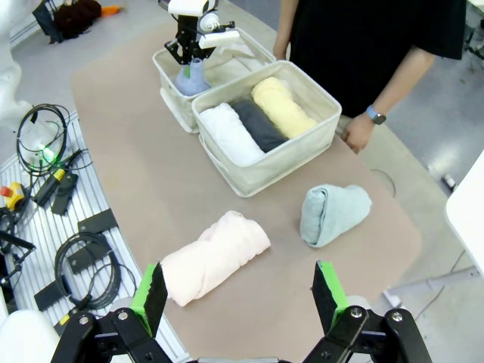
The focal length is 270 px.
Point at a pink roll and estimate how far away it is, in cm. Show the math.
Pixel: (215, 257)
Endpoints: (198, 239), (226, 278)
Span in pixels = sqrt((226 - 198)^2 + (278 - 239)^2) = 48 px
Real span: about 9.4 cm
Distance from the camera = focal length * real span / span in pixels = 270 * 9.4 / 48 = 52.9 cm
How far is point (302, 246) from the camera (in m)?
0.582
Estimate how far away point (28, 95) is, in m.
2.136
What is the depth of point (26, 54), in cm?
253.3
